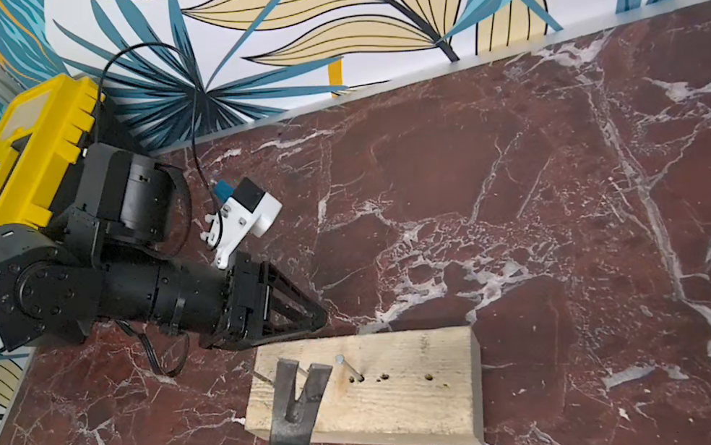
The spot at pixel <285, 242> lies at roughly 0.581 m from the camera.
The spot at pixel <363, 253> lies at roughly 0.526 m from the camera.
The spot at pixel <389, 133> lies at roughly 0.608 m from the camera.
